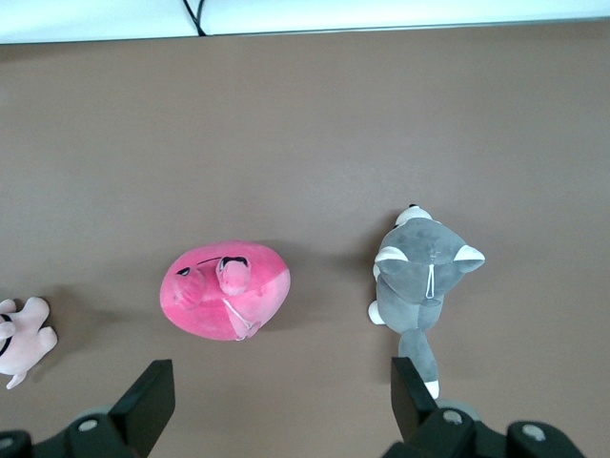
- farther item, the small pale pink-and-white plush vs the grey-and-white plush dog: small pale pink-and-white plush
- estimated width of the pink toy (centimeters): 18.0
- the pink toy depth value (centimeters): 45.4
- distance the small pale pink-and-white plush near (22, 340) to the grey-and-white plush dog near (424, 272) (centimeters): 61.7
